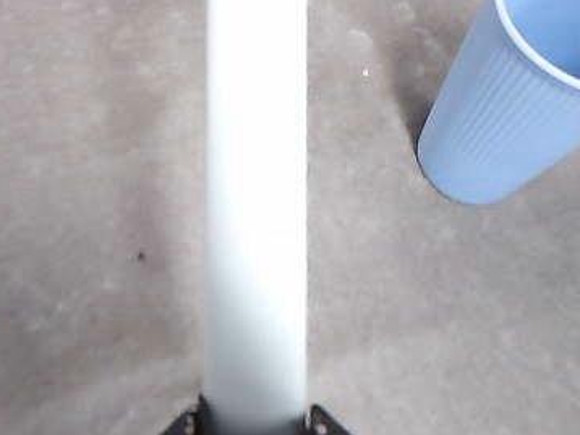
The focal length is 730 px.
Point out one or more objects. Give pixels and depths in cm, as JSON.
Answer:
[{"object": "handle", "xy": [256, 138], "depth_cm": 11.9}]

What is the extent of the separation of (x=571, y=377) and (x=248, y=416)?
0.275 m

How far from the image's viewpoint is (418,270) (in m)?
0.358

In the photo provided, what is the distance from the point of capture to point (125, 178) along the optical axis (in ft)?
1.127

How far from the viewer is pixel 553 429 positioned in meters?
0.334

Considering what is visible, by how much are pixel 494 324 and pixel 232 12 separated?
0.270m

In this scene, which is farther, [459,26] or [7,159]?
[459,26]

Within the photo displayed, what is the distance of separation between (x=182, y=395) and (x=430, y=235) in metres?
0.150

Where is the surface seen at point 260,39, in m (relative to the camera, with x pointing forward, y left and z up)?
(0.120, 0.005, 0.028)

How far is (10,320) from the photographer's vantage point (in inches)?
11.71

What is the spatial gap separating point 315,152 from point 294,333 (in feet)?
0.871

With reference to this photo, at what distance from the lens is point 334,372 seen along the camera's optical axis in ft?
1.054

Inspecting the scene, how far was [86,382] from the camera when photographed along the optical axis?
292 mm

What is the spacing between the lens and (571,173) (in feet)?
1.353

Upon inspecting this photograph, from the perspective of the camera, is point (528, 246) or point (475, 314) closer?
point (475, 314)

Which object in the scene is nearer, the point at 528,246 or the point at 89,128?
the point at 89,128

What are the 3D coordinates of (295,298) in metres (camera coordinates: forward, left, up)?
(0.119, -0.001, -0.013)

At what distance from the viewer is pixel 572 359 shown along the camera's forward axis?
0.355 meters
